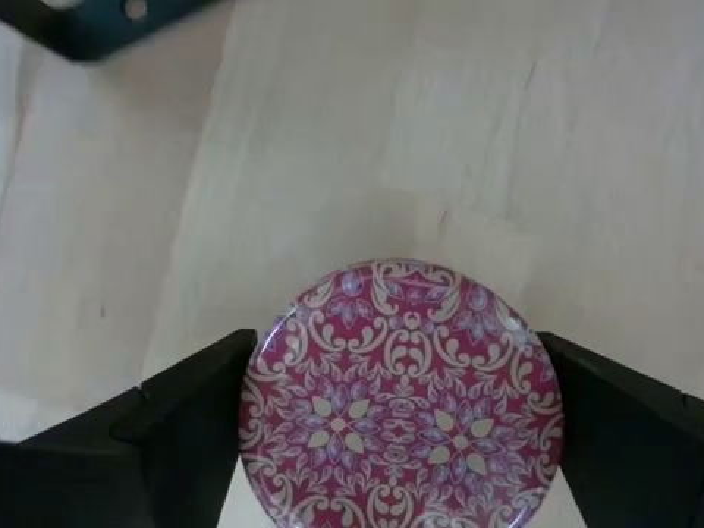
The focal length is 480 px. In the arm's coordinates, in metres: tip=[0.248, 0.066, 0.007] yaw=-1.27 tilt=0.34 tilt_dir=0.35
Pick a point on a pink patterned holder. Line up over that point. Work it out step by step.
Pink patterned holder: at (398, 395)
Spot straight below the gripper: (391, 351)
Gap right in the image ≈ -0.001 m
Gap up in the image ≈ -0.003 m
Image right, in the arm's axes = (cos(yaw), sin(yaw)) = (cos(-1.27), sin(-1.27)) = (0.296, -0.955)
Image up, in the arm's axes = (-sin(yaw), cos(yaw)) = (0.955, 0.296)
Move = gap right × image right + gap up × image up = -0.001 × (0.296, -0.955) + (-0.003) × (0.955, 0.296) = (-0.003, 0.000) m
Goal = tip + move = (0.248, 0.066) + (-0.003, 0.000) = (0.245, 0.066) m
Distance to move = √((-0.003)² + 0.000²) = 0.003 m
Lined up before moving (within 0.02 m)? 0.003 < 0.02, so yes
